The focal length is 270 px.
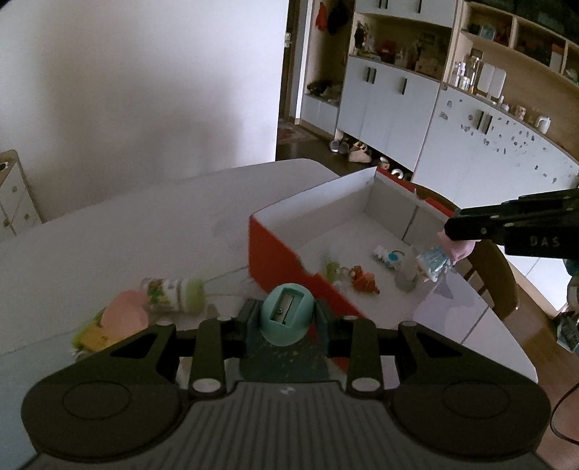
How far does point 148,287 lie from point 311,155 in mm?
2394

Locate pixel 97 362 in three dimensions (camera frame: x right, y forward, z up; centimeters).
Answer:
(-5.6, 6.0, -3.6)

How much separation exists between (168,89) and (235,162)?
53.7 cm

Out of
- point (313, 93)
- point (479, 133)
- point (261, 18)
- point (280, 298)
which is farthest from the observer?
point (313, 93)

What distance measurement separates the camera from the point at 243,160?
138.4 centimetres

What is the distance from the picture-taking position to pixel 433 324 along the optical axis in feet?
1.164

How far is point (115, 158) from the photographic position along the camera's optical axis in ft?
3.231

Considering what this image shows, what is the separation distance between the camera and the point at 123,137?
3.120ft

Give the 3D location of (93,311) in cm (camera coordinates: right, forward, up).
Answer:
(-28.1, 31.4, -10.1)

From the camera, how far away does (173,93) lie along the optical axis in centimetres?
95.8

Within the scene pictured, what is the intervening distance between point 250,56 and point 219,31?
0.199 metres

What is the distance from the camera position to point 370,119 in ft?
7.144

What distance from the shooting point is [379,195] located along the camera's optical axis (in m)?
0.486

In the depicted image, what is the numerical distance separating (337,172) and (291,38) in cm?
169.0

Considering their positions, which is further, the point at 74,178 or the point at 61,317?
the point at 74,178

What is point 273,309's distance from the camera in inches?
5.84

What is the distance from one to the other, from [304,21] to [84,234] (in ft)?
9.838

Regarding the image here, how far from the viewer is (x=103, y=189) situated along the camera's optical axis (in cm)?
103.3

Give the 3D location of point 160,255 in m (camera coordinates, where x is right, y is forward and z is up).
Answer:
(-0.203, 0.409, -0.021)

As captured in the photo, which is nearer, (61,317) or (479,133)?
(61,317)

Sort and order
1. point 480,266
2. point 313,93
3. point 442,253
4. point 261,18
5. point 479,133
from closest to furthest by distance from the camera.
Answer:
1. point 442,253
2. point 480,266
3. point 261,18
4. point 479,133
5. point 313,93

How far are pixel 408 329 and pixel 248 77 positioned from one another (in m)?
1.295

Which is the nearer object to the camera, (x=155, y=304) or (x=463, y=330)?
(x=155, y=304)
